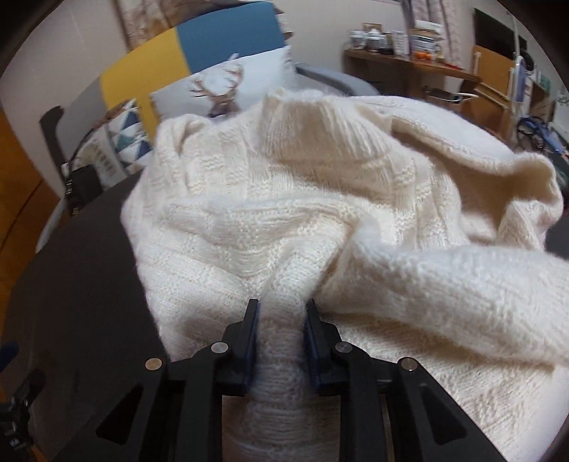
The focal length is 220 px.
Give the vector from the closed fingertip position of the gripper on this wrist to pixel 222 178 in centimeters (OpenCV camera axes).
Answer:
(-4.3, -8.7, 1.9)

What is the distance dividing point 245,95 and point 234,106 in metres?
0.049

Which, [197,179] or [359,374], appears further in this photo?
[197,179]

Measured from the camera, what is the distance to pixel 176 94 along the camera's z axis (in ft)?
1.741

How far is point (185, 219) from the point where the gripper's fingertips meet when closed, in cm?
8.4

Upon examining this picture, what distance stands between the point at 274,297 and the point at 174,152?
126 millimetres

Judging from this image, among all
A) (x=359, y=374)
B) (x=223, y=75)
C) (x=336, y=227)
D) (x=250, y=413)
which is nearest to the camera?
(x=359, y=374)

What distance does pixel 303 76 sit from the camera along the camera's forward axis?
591 millimetres

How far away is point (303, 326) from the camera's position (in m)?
0.098

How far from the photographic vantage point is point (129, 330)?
0.483 ft

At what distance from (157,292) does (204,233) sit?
0.050 m

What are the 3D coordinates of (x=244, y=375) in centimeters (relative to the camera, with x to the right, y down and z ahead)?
(-1.2, 4.2, 6.4)

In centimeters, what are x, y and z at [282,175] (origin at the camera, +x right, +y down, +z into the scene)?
(0.1, -4.9, 14.1)

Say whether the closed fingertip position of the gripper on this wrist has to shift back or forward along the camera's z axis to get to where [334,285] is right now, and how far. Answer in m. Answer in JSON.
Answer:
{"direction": "back", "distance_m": 0.023}

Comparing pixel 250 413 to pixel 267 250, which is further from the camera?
pixel 267 250

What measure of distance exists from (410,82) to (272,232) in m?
0.968

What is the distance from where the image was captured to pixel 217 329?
11.0cm

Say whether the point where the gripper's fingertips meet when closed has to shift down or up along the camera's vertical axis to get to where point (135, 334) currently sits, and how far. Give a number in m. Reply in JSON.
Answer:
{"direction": "down", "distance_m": 0.035}

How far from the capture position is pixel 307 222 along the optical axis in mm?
116

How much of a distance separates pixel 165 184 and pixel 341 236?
12.8 cm

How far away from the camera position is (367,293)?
0.097 m

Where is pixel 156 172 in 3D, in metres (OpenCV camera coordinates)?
(-0.095, -0.058, 0.142)

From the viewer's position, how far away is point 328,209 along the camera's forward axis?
4.44 inches

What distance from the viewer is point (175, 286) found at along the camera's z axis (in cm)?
12.0

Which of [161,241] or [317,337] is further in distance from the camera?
[161,241]

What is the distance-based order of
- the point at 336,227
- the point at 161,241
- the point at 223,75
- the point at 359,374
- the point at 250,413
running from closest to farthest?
1. the point at 359,374
2. the point at 250,413
3. the point at 336,227
4. the point at 161,241
5. the point at 223,75

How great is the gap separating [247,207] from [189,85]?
71.1 cm
